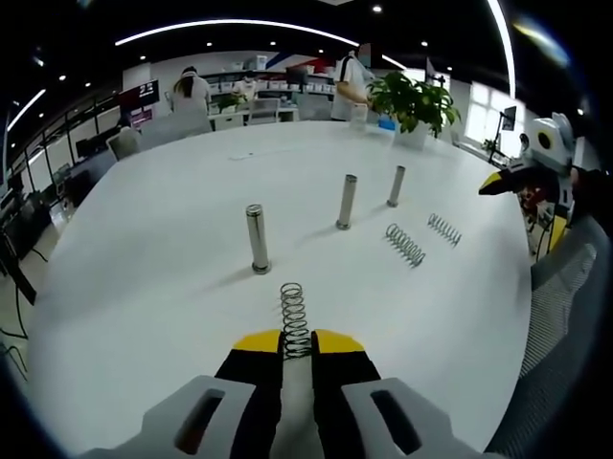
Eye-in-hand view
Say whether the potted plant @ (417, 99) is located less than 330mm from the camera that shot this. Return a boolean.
False
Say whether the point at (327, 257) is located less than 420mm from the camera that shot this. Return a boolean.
True
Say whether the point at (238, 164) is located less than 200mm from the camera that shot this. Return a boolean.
False
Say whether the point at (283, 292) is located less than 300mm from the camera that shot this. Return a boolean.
True
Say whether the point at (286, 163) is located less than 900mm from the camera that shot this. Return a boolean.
True
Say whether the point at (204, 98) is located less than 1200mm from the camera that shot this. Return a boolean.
False
